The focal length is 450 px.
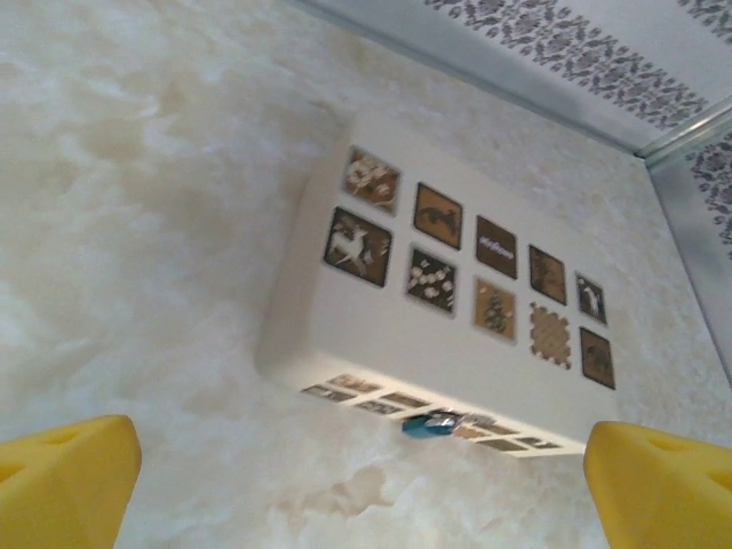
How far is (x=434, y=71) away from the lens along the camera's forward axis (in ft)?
1.676

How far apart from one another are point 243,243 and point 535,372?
21.2cm

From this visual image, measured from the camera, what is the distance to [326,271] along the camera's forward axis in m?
0.234

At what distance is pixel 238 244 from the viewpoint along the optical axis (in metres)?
0.309

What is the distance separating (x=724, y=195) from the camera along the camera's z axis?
2.271 feet

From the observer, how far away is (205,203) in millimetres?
307

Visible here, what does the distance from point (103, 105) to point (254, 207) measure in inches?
4.61

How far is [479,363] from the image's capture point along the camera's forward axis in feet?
0.871

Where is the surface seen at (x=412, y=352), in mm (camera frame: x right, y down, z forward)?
(29, 40, 243)

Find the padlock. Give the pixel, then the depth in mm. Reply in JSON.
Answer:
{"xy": [432, 424], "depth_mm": 286}

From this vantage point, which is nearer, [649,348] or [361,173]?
[361,173]

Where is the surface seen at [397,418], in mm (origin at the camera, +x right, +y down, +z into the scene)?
(27, 98, 315)

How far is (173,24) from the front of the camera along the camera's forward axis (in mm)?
349

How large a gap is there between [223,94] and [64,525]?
336 mm

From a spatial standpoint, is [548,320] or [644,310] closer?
[548,320]

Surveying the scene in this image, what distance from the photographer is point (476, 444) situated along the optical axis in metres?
0.349

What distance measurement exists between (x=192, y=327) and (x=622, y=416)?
0.431 meters

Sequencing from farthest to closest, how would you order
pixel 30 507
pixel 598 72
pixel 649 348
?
pixel 598 72, pixel 649 348, pixel 30 507
